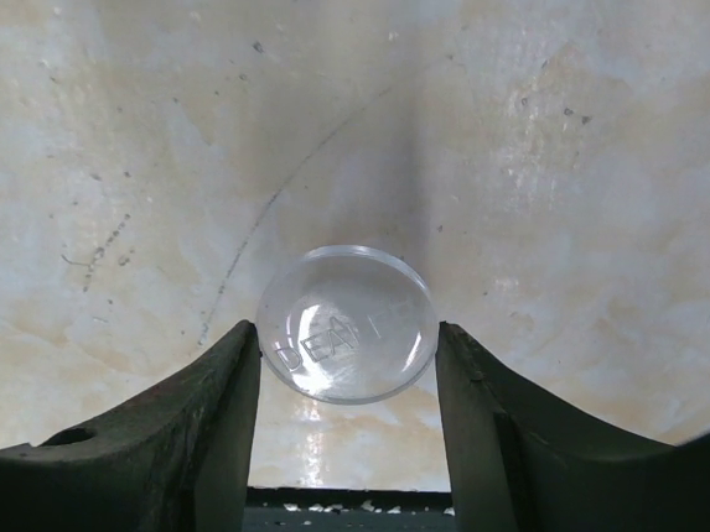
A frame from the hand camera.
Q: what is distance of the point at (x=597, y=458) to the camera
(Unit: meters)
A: Approx. 0.047 m.
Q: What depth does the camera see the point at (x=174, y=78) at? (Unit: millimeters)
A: Approx. 147 mm.
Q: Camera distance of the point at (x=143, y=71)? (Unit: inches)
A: Approx. 5.8 in.
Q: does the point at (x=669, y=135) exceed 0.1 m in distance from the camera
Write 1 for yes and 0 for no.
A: 1
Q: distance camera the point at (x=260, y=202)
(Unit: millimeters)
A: Approx. 160 mm.
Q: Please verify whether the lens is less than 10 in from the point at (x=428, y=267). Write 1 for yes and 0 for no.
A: 1
